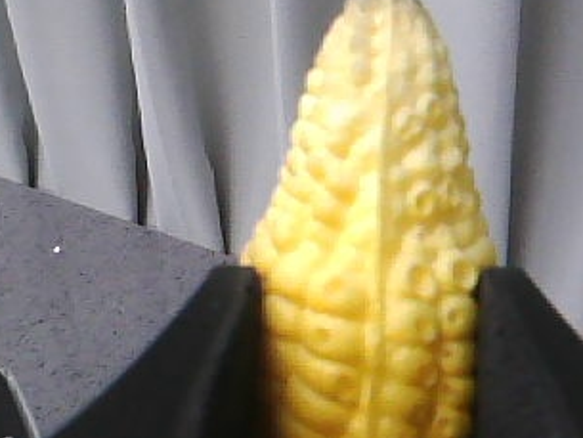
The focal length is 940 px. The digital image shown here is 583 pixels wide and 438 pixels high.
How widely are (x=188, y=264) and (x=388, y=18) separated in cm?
71.6

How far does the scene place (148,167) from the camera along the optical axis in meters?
0.778

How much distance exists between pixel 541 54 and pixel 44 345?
0.424m

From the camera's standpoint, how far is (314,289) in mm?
80

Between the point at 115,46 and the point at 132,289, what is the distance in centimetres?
19.5

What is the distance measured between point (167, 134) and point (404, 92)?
67.5cm

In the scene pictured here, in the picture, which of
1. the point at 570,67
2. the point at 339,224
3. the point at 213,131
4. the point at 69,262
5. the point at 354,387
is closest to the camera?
the point at 339,224

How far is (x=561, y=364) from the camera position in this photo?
6.1 centimetres

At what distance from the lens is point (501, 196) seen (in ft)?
1.996

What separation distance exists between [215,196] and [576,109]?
1.046 feet

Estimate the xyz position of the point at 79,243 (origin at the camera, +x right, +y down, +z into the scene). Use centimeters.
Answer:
(-18.0, 2.0, 83.7)

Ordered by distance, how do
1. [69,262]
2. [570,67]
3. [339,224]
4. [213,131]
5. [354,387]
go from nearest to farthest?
[339,224] < [354,387] < [570,67] < [213,131] < [69,262]

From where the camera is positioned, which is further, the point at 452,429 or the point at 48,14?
the point at 48,14

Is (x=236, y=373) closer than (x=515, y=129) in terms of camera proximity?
Yes

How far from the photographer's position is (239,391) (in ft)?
0.295

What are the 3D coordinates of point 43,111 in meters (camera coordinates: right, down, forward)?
(-0.216, -0.095, 0.843)

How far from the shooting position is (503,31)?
0.532 meters

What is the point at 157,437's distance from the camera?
3.15 inches

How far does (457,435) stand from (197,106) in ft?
2.126

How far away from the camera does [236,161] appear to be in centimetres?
75.6

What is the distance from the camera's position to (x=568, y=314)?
0.655 m

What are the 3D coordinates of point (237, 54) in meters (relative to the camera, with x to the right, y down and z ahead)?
(-0.040, -0.121, 0.693)

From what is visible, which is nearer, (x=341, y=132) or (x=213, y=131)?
(x=341, y=132)
